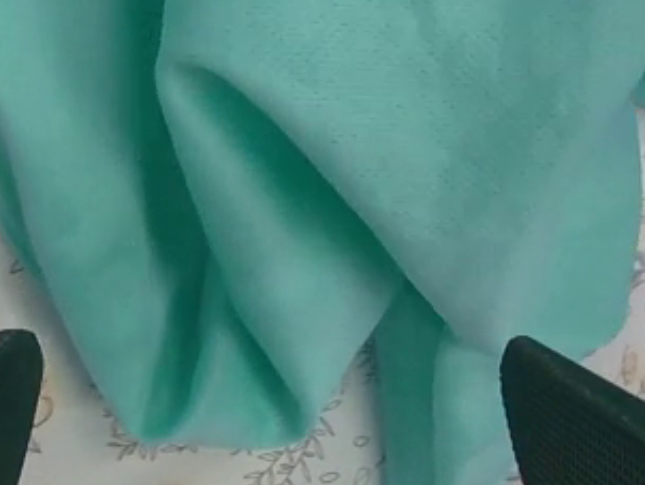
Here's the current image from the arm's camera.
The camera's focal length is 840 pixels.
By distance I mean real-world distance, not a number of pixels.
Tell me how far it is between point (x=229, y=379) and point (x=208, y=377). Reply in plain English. Going straight from point (x=229, y=379) to point (x=208, y=377) covers 0.6cm.
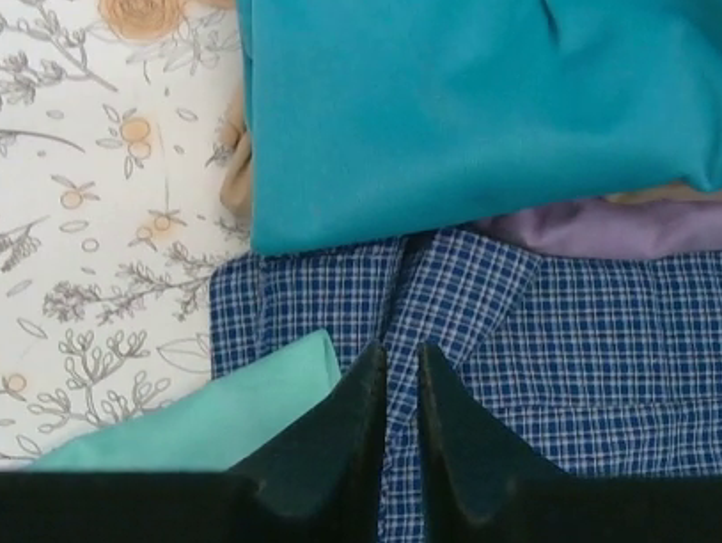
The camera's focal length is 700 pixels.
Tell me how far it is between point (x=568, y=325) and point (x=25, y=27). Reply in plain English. Going straight from point (x=568, y=325) to point (x=25, y=27) covers 28.3cm.
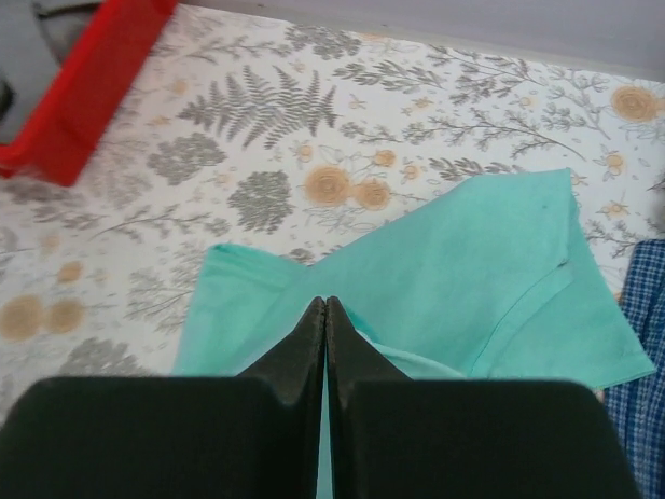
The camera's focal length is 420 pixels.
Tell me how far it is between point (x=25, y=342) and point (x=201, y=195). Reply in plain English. Going straight from point (x=25, y=342) to point (x=201, y=195) covers 18.9cm.
